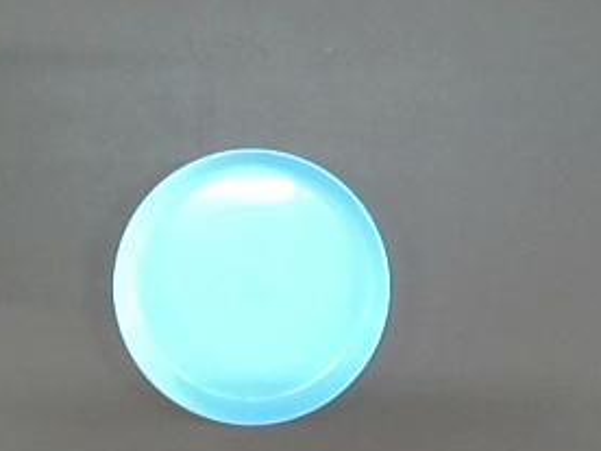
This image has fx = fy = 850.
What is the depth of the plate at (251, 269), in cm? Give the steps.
Real size ≈ 18.4 cm
Opposite edges: (251, 149), (251, 423)
Size in pixels = 423 - 149 = 274 px
Depth = focal length · real size / size in pixels = 850 · 18.4 / 274 = 57.1 cm
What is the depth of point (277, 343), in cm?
58.1
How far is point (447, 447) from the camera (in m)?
0.59
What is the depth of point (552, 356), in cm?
58.3
